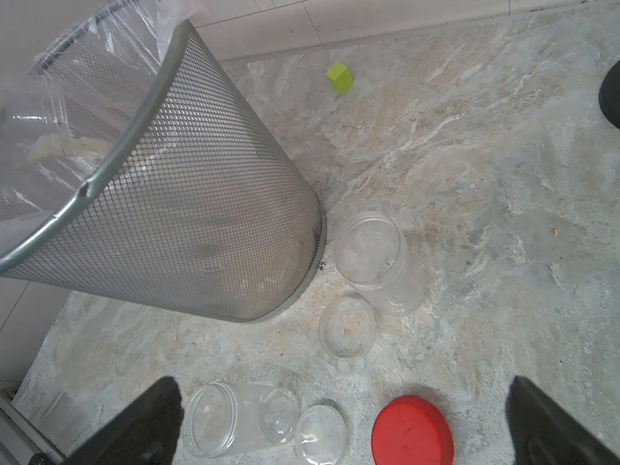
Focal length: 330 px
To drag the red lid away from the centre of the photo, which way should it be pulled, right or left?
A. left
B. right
B. right
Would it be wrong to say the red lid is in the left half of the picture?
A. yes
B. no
A. yes
